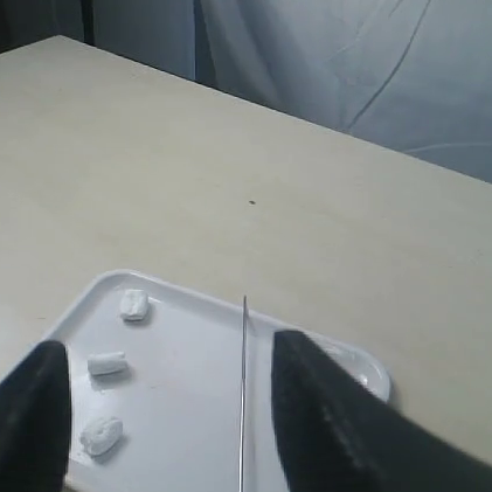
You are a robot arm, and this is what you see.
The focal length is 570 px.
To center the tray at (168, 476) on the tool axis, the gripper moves 3 millimetres to the right and 216 millimetres down.
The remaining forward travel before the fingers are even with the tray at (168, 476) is 199 millimetres.
